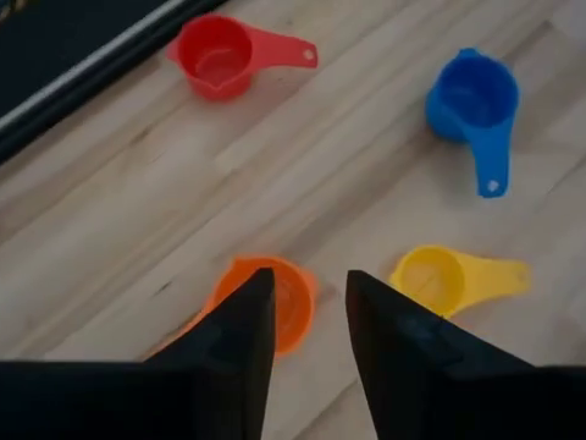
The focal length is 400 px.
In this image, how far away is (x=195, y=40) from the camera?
1.285 ft

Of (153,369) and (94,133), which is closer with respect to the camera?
(153,369)

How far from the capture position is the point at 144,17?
16.23 inches

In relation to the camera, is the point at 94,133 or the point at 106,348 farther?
the point at 94,133

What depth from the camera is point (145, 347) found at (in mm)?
363

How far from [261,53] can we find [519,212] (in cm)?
30.7

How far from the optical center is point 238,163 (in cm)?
40.2

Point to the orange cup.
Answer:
(283, 297)

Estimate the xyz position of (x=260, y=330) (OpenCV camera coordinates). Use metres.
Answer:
(-0.006, 0.020, 0.071)

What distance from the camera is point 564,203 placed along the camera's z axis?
41.9cm

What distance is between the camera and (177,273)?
1.238ft

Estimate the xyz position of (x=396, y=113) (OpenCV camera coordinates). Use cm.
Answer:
(10.9, -11.4, 42.4)

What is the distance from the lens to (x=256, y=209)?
394mm

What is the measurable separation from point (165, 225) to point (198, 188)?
4.8 cm

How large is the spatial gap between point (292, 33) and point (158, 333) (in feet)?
1.120

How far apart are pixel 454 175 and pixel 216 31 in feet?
0.931

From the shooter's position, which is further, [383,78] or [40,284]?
[383,78]

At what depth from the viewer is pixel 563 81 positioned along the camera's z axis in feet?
1.464
